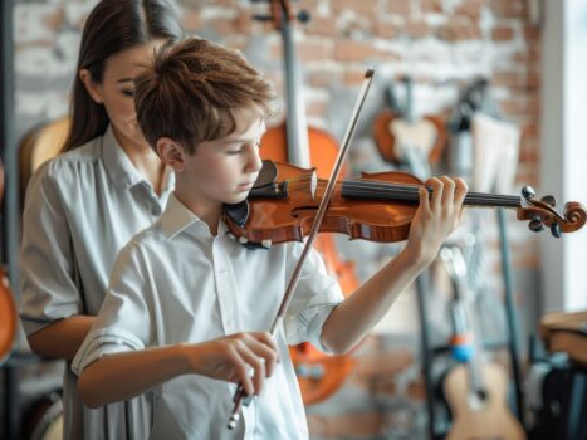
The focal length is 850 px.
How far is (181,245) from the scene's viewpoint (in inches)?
49.9

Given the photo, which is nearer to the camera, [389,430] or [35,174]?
[35,174]

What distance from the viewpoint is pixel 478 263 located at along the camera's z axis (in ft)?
10.9

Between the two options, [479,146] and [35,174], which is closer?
[35,174]

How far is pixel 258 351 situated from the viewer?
3.38 feet

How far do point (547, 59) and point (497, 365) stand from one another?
4.14ft

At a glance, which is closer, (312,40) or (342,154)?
(342,154)

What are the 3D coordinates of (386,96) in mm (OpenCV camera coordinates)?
(363, -484, 3357)

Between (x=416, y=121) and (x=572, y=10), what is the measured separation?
0.78m

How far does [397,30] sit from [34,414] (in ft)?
6.48

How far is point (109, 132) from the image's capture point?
1566mm

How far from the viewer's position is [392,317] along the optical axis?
337cm

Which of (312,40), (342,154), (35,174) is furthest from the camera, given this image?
(312,40)

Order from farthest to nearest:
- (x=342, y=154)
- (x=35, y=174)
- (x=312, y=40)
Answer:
(x=312, y=40) > (x=35, y=174) > (x=342, y=154)

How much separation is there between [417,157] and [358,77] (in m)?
0.40

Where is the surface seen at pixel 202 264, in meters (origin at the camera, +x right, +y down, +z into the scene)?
(-0.13, 0.07, 1.26)

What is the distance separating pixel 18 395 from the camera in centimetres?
278

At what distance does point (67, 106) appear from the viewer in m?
2.96

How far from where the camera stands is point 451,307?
322 cm

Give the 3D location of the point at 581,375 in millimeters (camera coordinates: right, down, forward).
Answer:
(867, 468, 2613)

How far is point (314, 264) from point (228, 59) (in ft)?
1.11

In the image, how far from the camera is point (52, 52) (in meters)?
2.94

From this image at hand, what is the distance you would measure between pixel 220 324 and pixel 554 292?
8.43 ft
